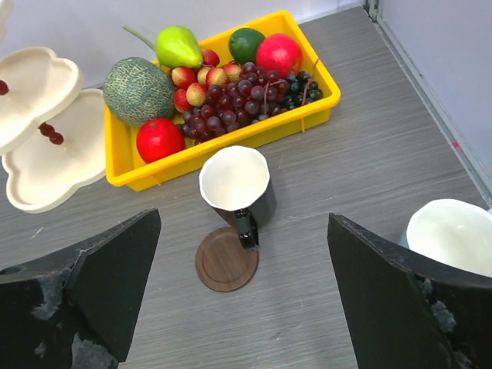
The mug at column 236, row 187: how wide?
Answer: 7.1 cm
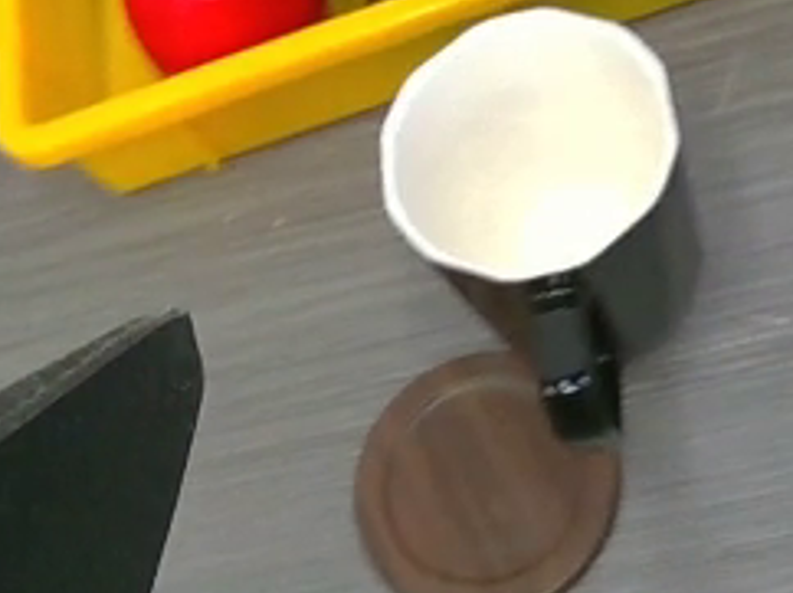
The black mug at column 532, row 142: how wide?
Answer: 7.1 cm
